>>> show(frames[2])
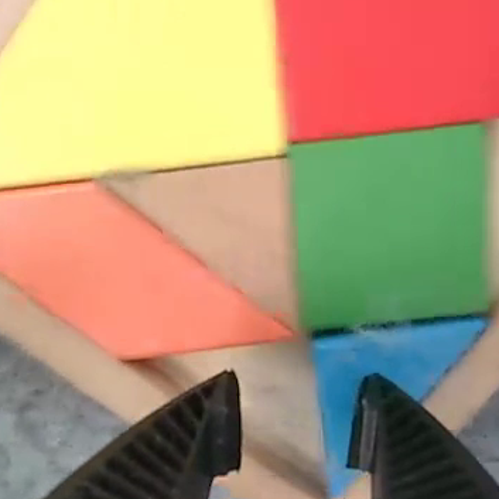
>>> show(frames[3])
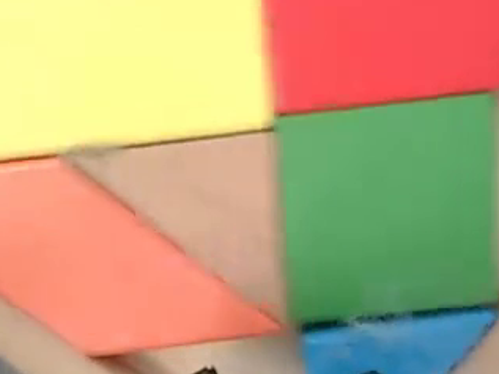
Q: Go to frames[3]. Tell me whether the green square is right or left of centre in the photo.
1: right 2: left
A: 1: right
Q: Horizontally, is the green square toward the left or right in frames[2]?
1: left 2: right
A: 2: right
